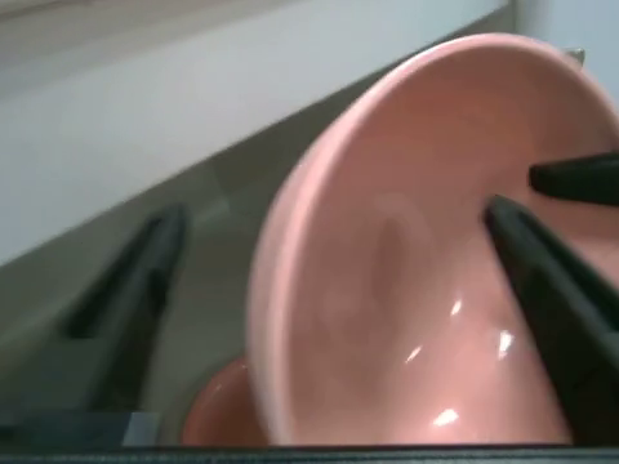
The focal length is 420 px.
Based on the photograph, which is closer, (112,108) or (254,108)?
(112,108)

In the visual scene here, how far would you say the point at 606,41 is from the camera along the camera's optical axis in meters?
0.28

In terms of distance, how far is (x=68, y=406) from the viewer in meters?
0.07

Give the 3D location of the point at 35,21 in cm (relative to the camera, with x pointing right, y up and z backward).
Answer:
(-6.5, 5.0, -10.1)

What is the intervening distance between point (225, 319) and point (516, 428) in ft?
1.41

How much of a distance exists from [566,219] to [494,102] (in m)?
0.06

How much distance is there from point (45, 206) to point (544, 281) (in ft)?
0.46

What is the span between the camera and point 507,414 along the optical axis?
6.40 inches

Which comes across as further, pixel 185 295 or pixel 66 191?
pixel 185 295

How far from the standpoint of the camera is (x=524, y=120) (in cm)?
15.3

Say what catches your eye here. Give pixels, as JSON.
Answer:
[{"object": "bowl", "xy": [414, 258]}]

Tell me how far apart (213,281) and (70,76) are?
522 mm

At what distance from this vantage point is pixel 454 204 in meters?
0.17

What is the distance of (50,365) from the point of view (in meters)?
0.08

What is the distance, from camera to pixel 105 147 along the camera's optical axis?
133mm

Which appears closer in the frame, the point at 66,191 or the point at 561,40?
the point at 66,191

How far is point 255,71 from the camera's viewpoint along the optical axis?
0.16 meters

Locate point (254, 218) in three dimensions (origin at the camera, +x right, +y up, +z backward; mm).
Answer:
(-90, 22, -699)
